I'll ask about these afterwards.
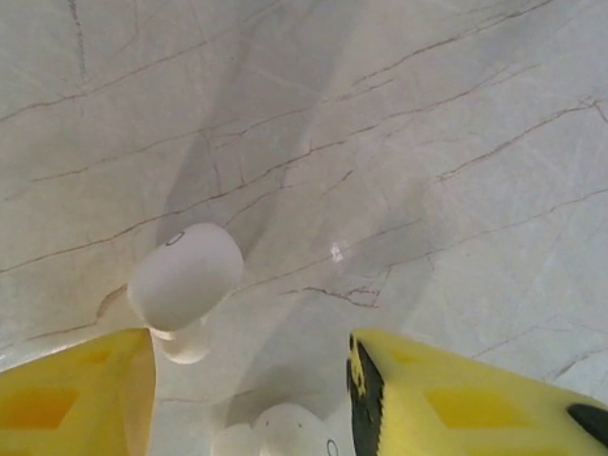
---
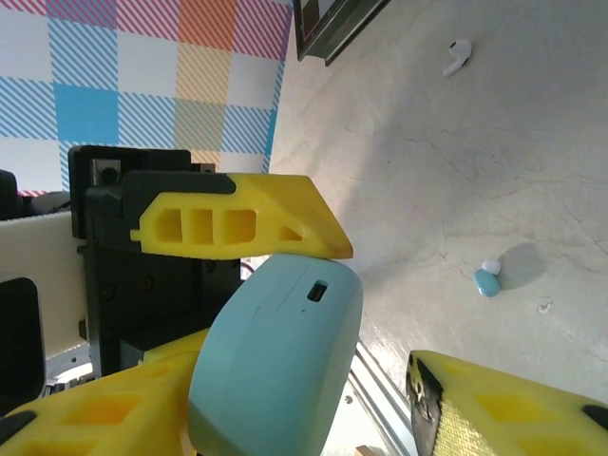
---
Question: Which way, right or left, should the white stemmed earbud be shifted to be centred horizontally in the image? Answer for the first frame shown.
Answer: right

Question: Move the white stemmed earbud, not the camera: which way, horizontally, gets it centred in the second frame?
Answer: left

